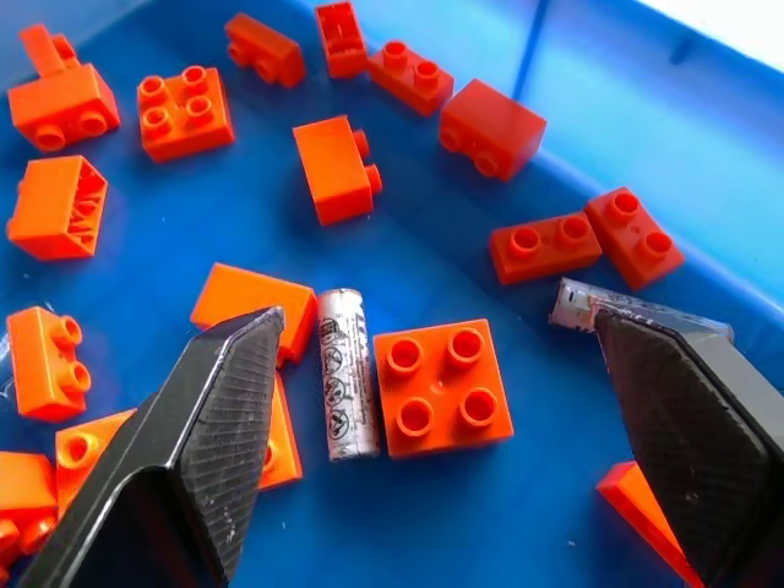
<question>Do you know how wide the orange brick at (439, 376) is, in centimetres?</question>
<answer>Roughly 3.0 centimetres.</answer>
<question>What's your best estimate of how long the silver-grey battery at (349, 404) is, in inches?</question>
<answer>Roughly 1.8 inches.</answer>
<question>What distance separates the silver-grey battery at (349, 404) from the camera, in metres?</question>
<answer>Roughly 0.127 metres.</answer>
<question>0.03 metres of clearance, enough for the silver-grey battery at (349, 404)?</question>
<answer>Yep.</answer>
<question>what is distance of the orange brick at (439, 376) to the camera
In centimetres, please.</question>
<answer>Roughly 12.4 centimetres.</answer>
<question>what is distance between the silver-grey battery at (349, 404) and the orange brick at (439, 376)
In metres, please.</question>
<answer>Roughly 0.025 metres.</answer>
